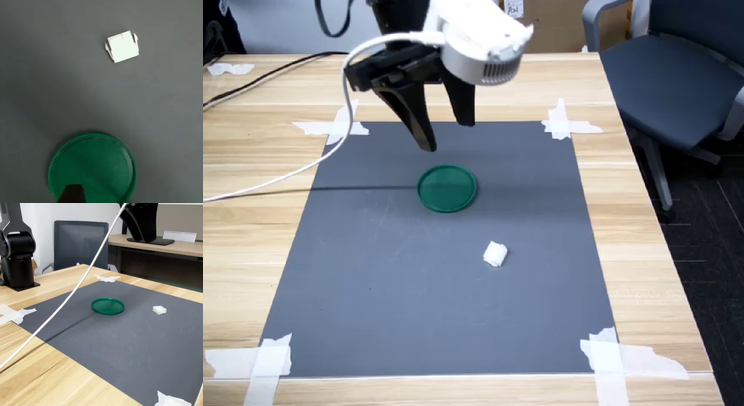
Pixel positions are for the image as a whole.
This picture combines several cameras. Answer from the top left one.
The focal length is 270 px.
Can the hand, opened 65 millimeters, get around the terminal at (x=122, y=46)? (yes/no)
Yes
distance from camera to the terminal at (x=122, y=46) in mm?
Estimated at 256 millimeters.
